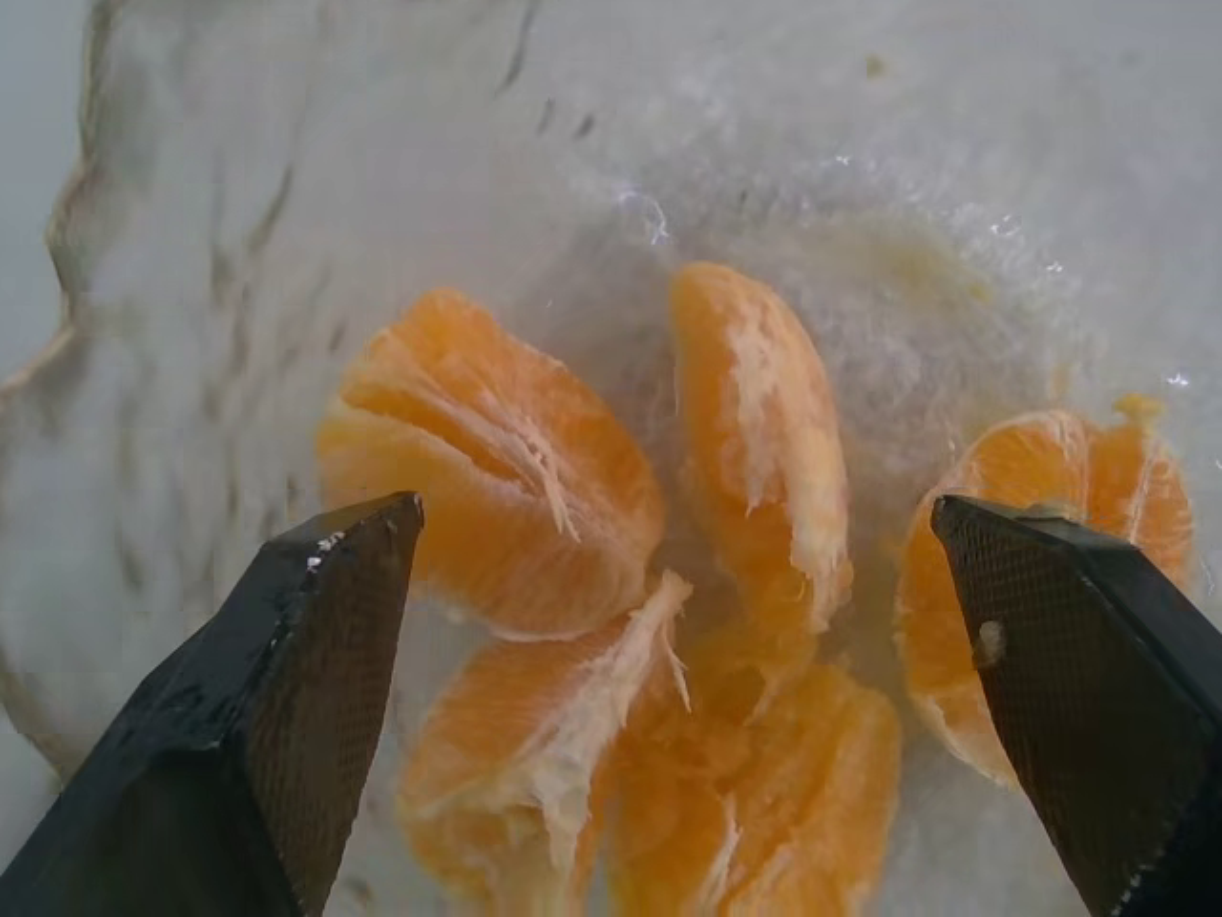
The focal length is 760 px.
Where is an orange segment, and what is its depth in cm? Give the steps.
Pixel: (451, 411)
Endpoints: (356, 361), (640, 596)
Apparent size = sqrt((640 - 356)**2 + (596 - 361)**2) = 369 px
Real size ~ 5.1 cm
Depth = focal length * real size / apparent size = 760 * 5.1 / 369 = 10.5 cm
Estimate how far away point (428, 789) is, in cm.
9.4
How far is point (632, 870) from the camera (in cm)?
10.7
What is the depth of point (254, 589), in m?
0.069
